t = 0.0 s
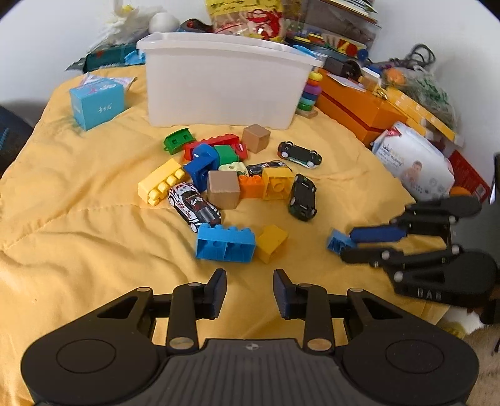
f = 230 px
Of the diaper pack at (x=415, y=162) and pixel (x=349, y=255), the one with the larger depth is the diaper pack at (x=415, y=162).
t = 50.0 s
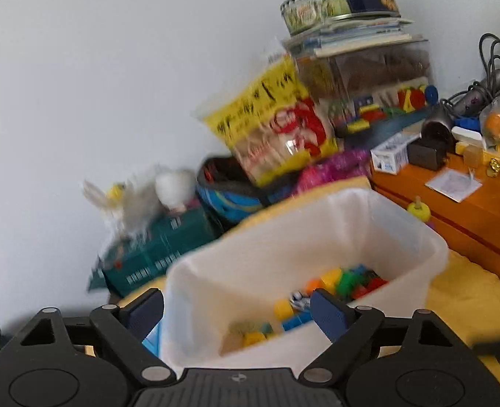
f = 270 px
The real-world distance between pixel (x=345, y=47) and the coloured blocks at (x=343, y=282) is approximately 0.389 metres.
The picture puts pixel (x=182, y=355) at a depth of 0.208 metres.
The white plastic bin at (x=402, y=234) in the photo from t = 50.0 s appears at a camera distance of 0.259 metres.
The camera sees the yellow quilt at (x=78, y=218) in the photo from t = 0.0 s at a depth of 0.191 metres.
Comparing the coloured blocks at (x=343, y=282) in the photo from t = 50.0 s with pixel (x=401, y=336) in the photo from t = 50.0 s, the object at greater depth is the coloured blocks at (x=343, y=282) in the photo from t = 50.0 s.
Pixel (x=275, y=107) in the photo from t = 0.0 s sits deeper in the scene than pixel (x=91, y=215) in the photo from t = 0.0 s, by 0.150 metres.
